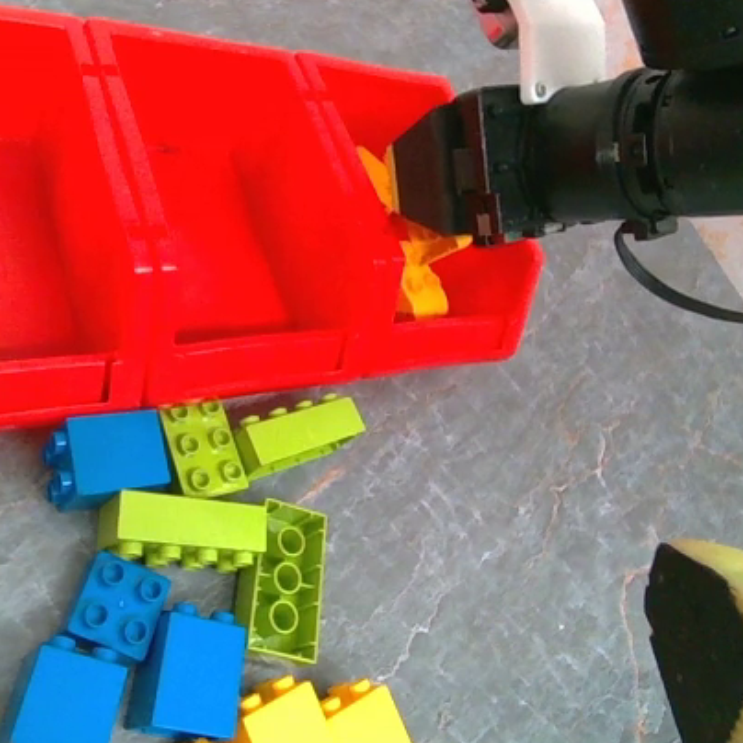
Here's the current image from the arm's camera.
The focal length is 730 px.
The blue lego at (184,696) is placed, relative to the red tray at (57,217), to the right in this shot.
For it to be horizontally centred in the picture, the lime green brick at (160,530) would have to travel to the right.
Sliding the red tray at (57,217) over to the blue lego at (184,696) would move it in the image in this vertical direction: down.
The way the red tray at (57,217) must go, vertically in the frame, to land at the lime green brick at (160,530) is down.
